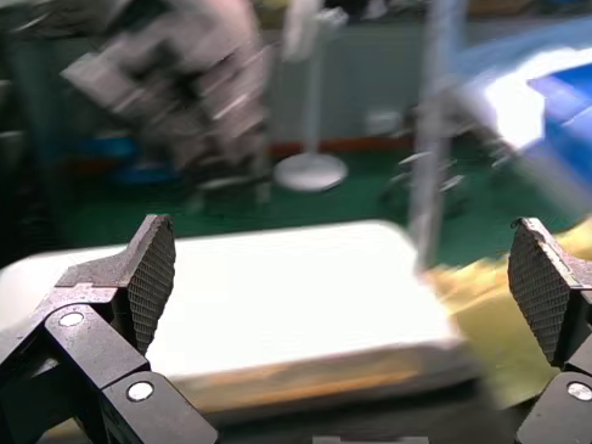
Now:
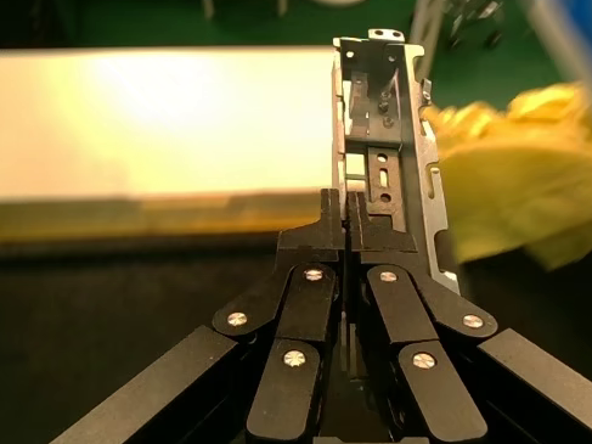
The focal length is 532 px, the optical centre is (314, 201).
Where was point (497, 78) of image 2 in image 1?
[476, 238]
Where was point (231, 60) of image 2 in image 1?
[257, 240]
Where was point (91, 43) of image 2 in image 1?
[82, 244]
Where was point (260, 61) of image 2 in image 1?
[284, 239]
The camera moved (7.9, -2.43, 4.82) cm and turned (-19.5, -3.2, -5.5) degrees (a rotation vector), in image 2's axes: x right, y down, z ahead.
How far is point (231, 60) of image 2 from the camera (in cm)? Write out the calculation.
Same point in image 1: (257, 240)
Lens distortion: small
With the camera's turn undone = (257, 240) rotated by (19.5, 3.2, 5.5) degrees = (291, 51)
Shift in x = 291 - 231 = 60 px
Pixels from centre = 291 - 314 = -23 px
Depth = (focal length * move right - pixels from centre * move ahead) / shift = (532 * 7.9 - (-23) * 4.82) / 60 = (4202.8 - (-110.86)) / 60 = 4313.66 / 60 = 71.9 cm
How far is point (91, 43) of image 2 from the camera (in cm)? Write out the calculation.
Same point in image 1: (82, 244)
Lens distortion: small
With the camera's turn undone = (82, 244) rotated by (19.5, 3.2, 5.5) degrees = (114, 39)
Shift in x = 114 - 91 = 23 px
Pixels from centre = 114 - 314 = -200 px
Depth = (focal length * move right - pixels from centre * move ahead) / shift = (532 * 7.9 - (-200) * 4.82) / 23 = (4202.8 - (-964)) / 23 = 5166.8 / 23 = 224.6 cm
